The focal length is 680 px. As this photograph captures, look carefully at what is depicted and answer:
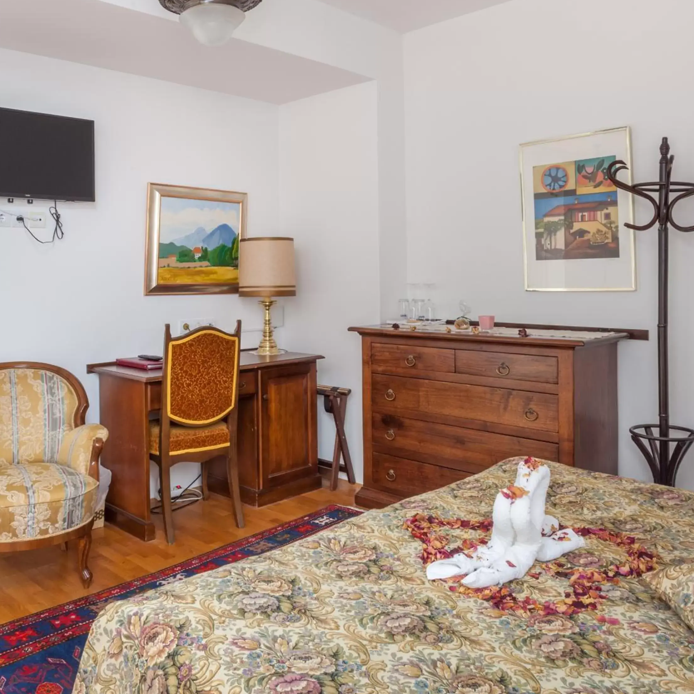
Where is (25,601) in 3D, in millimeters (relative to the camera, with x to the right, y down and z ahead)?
(-1328, 1049, 2966)

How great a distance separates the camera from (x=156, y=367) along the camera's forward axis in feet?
12.4

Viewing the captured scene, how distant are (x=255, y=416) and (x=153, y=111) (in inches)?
76.9

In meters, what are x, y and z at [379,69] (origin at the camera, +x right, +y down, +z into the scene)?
(0.20, -1.73, 4.13)

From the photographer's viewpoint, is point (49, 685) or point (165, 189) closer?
point (49, 685)

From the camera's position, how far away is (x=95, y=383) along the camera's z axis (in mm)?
3956

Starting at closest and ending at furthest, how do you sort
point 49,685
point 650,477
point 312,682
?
point 312,682 < point 49,685 < point 650,477

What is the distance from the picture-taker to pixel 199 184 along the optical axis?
14.3 ft

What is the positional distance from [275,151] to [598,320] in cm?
256

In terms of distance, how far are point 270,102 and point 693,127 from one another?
277 cm

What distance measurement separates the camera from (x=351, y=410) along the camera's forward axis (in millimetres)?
4513

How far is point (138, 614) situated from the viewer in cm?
147

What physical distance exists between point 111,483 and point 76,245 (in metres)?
1.34

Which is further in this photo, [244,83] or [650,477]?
[244,83]

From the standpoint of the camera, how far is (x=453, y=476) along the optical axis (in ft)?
11.6

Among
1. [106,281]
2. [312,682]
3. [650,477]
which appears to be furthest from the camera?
[106,281]

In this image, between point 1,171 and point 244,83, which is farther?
point 244,83

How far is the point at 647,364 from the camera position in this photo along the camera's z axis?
334 centimetres

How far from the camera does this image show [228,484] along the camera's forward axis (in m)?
4.28

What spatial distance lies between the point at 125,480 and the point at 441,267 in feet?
7.18

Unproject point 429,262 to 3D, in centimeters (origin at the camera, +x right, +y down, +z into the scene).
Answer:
(52, -54, 428)

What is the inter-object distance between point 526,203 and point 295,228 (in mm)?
1709

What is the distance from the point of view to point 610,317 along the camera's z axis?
347 cm
